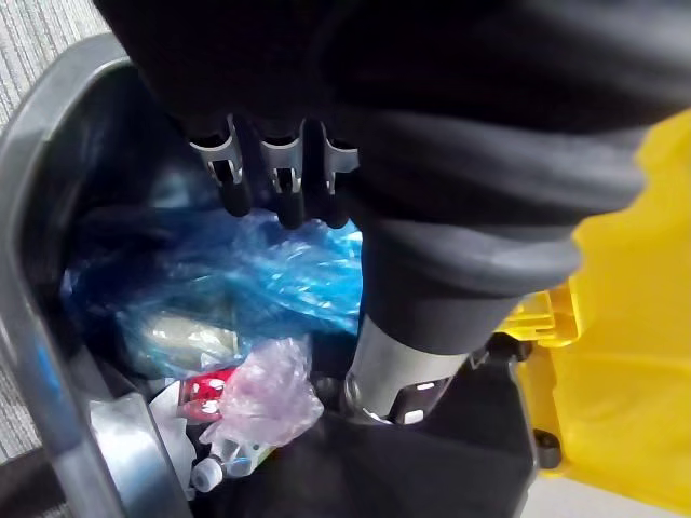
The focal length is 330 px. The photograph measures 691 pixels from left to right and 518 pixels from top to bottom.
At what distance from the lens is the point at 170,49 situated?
0.06 meters

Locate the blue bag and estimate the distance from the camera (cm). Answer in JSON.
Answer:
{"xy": [270, 276], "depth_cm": 26.8}

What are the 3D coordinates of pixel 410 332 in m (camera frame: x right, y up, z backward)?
(0.016, -0.018, -0.093)

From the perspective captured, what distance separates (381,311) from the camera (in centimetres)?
9.5

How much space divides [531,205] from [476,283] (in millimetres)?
20

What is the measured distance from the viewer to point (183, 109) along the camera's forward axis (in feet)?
0.26

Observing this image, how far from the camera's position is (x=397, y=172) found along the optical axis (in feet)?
0.21

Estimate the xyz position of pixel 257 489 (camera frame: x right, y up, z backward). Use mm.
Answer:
(-98, -222, -330)

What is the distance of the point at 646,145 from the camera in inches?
8.13

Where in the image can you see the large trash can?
(27,313)

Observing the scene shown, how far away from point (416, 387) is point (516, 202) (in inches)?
3.01

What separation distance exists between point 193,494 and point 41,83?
0.35 meters

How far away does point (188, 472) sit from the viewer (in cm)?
31.9

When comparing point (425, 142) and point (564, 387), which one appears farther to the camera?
point (564, 387)

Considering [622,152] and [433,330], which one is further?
[433,330]

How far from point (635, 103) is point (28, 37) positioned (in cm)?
58.2

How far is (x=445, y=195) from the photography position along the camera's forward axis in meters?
0.06

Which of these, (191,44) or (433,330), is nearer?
(191,44)

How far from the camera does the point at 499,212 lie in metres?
0.06
